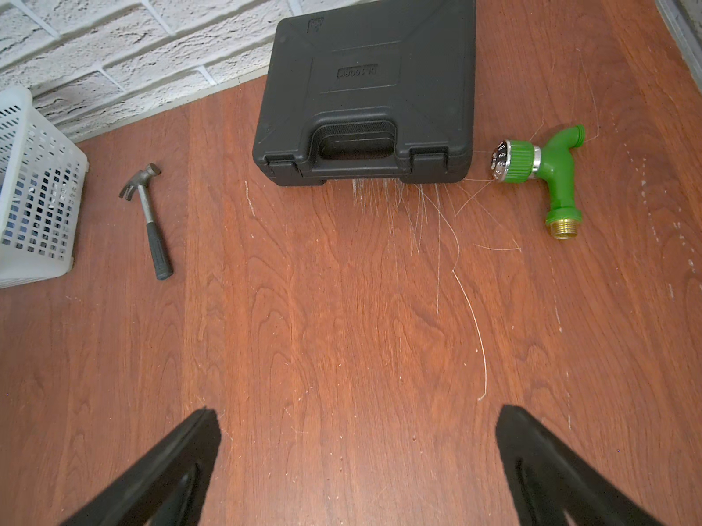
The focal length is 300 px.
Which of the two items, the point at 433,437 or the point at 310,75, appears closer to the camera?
the point at 433,437

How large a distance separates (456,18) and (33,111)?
0.56 m

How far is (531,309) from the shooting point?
276 millimetres

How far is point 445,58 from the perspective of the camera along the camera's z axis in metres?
0.29

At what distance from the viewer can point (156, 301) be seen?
40.1 cm

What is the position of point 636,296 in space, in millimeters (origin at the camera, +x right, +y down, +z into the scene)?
(259, 28, 257)

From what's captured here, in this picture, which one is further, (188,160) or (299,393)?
(188,160)

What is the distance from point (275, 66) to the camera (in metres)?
0.35

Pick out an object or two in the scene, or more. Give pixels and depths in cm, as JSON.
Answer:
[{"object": "green hose nozzle", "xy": [540, 173], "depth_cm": 28.5}]

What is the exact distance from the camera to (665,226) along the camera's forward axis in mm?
264

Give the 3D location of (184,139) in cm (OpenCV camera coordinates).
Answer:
(-25.5, -17.7, 46.3)

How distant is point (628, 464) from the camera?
0.23 metres

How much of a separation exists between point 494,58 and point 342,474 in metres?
0.47

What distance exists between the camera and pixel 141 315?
404mm

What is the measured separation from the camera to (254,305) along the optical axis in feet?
1.18

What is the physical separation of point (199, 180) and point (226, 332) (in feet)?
0.70

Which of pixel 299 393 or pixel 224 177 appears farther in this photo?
pixel 224 177

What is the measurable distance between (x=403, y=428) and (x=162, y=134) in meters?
0.53
